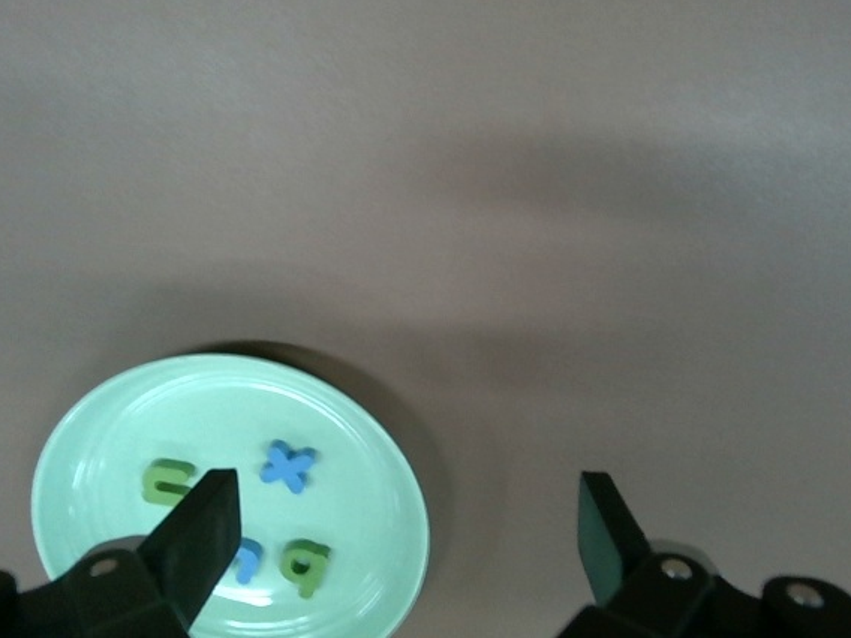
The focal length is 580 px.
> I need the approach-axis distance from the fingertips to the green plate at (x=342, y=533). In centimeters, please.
14.9 centimeters.
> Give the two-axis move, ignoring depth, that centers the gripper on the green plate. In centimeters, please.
4.7 centimeters left and 8.9 centimeters down.
